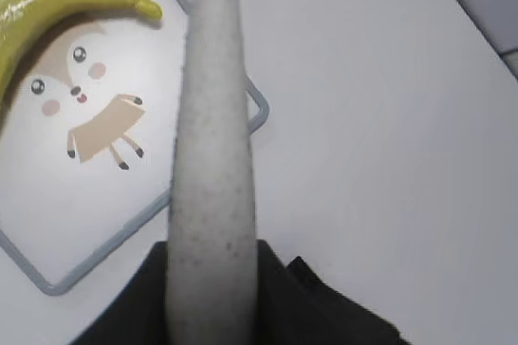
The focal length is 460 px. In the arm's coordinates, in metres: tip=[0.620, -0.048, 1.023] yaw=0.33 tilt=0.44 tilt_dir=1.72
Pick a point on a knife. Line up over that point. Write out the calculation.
Knife: at (212, 111)
Spot straight below the gripper: (211, 277)
Offset right in the image ≈ -0.003 m
Offset up in the image ≈ 0.040 m
Image right, in the arm's axes = (cos(yaw), sin(yaw)) = (cos(0.33), sin(0.33)) = (0.946, 0.324)
Image up, in the arm's axes = (-sin(yaw), cos(yaw)) = (-0.324, 0.946)
Move = offset right × image right + offset up × image up = -0.003 × (0.946, 0.324) + 0.040 × (-0.324, 0.946) = (-0.016, 0.037) m
Target = tip + move = (0.620, -0.048) + (-0.016, 0.037) = (0.604, -0.011) m
Length of the move = √((-0.016)² + 0.037²) = 0.040 m
Lined up before moving (within 0.02 m)? 0.040 ≥ 0.02, so no
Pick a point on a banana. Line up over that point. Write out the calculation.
Banana: at (6, 55)
Spot straight below the gripper: (211, 277)
Offset right in the image ≈ -0.115 m
Offset up in the image ≈ 0.109 m
Image right, in the arm's axes = (cos(yaw), sin(yaw)) = (cos(0.33), sin(0.33)) = (0.946, 0.324)
Image up, in the arm's axes = (-sin(yaw), cos(yaw)) = (-0.324, 0.946)
Move = offset right × image right + offset up × image up = -0.115 × (0.946, 0.324) + 0.109 × (-0.324, 0.946) = (-0.144, 0.066) m
Target = tip + move = (0.620, -0.048) + (-0.144, 0.066) = (0.476, 0.018) m
Length of the move = √((-0.144)² + 0.066²) = 0.158 m
Lined up before moving (within 0.02 m)? 0.158 ≥ 0.02, so no
